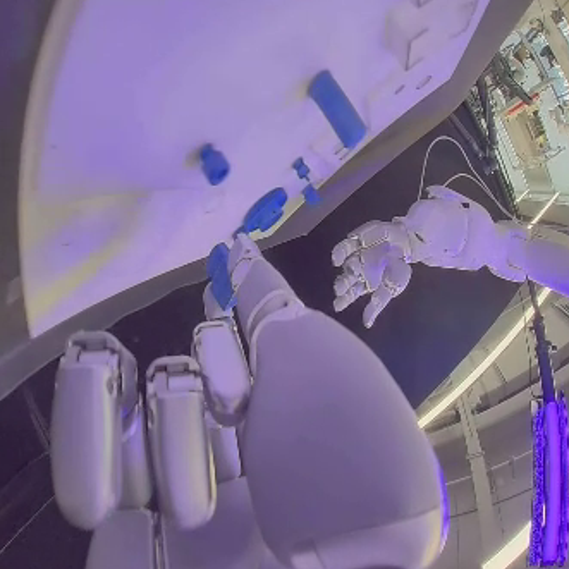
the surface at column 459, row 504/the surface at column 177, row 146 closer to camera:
The surface at column 177, row 146.
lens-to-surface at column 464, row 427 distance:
1.97 m.
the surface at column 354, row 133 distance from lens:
0.12 m.
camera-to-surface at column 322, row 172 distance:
0.33 m.
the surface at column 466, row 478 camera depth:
1.81 m.
